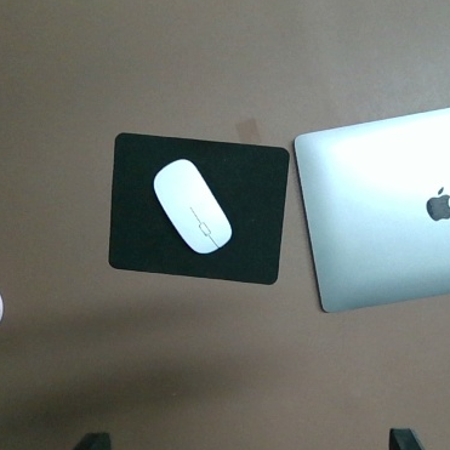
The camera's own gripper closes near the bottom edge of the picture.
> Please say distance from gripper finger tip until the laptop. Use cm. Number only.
44.2
